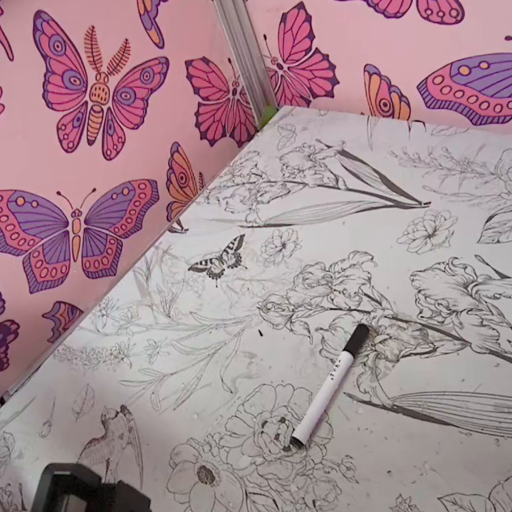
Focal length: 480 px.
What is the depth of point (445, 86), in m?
0.615
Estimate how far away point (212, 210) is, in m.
0.738
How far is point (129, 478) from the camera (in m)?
0.514
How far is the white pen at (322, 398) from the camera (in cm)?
47.0
